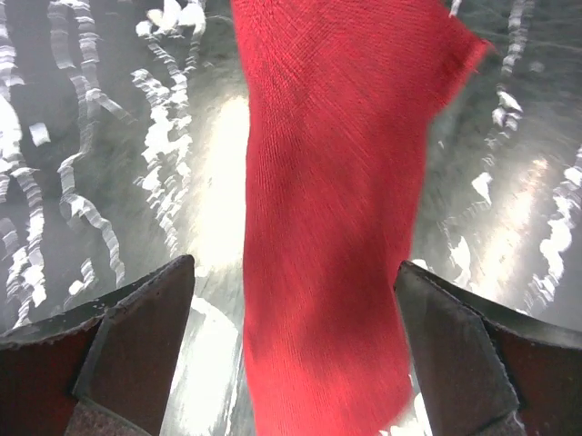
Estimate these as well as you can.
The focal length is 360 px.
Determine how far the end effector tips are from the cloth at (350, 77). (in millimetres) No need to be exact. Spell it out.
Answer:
Eighty-six millimetres
